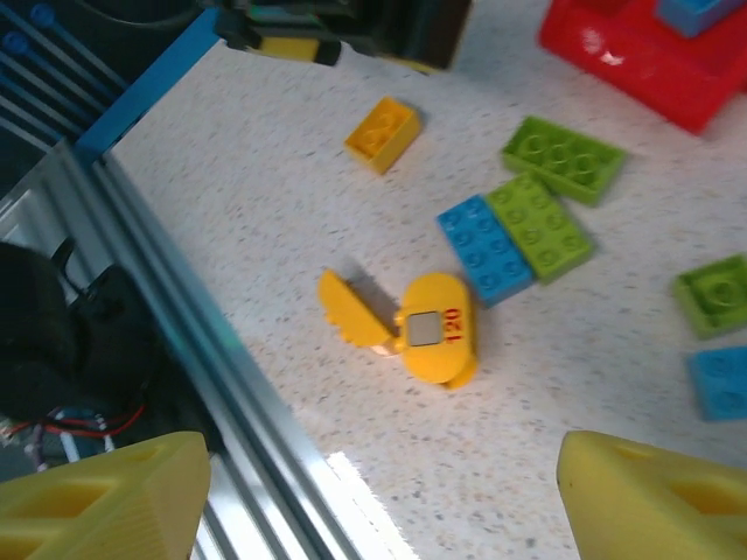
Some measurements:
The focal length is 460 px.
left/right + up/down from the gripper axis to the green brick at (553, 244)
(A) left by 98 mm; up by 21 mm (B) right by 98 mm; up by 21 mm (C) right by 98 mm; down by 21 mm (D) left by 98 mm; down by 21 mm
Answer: C
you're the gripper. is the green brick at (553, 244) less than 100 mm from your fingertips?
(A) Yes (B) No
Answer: B
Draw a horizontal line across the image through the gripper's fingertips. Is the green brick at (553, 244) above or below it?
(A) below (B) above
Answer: B
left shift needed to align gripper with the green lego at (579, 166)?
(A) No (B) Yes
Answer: A
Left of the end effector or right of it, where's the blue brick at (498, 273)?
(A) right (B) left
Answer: A
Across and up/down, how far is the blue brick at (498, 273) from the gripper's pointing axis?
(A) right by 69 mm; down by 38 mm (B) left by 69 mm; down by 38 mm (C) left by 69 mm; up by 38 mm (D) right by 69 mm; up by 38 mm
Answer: A
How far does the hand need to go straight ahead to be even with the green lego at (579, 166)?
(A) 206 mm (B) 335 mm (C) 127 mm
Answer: A
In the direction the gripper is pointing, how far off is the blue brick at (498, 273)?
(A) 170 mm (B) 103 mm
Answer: A
